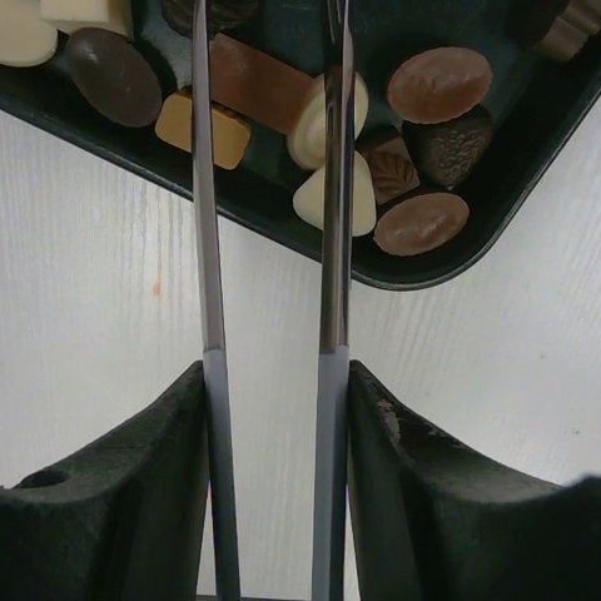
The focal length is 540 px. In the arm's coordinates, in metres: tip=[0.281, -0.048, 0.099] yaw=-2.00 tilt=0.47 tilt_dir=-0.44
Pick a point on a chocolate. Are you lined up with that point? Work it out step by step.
Chocolate: at (441, 82)
Where the gripper would land: (278, 260)
Gap right in the picture: about 0.056 m
Gap up in the picture: about 0.072 m
Picture right, in the arm's axes = (cos(yaw), sin(yaw)) = (cos(-2.00), sin(-2.00)) = (-0.416, -0.909)
Picture up, in the arm's axes = (-sin(yaw), cos(yaw)) = (0.909, -0.416)
Move = gap right * picture right + gap up * picture up = 0.056 * (-0.416, -0.909) + 0.072 * (0.909, -0.416) = (0.042, -0.081) m
Target = tip + move = (0.281, -0.048) + (0.042, -0.081) = (0.323, -0.129) m
Distance to move = sqrt(0.042^2 + (-0.081)^2) = 0.091 m
Lined up (within 0.02 m)? 0.091 >= 0.02, so no
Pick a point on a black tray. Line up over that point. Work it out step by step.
Black tray: at (544, 93)
Where the gripper would land: (278, 260)
Gap right in the picture: about 0.096 m
Gap up in the picture: about 0.068 m
Picture right, in the arm's axes = (cos(yaw), sin(yaw)) = (cos(-2.00), sin(-2.00)) = (-0.416, -0.909)
Picture up, in the arm's axes = (-sin(yaw), cos(yaw)) = (0.909, -0.416)
Move = gap right * picture right + gap up * picture up = 0.096 * (-0.416, -0.909) + 0.068 * (0.909, -0.416) = (0.022, -0.116) m
Target = tip + move = (0.281, -0.048) + (0.022, -0.116) = (0.303, -0.164) m
Distance to move = sqrt(0.022^2 + (-0.116)^2) = 0.118 m
Lined up before the move (within 0.02 m)? 0.118 >= 0.02, so no
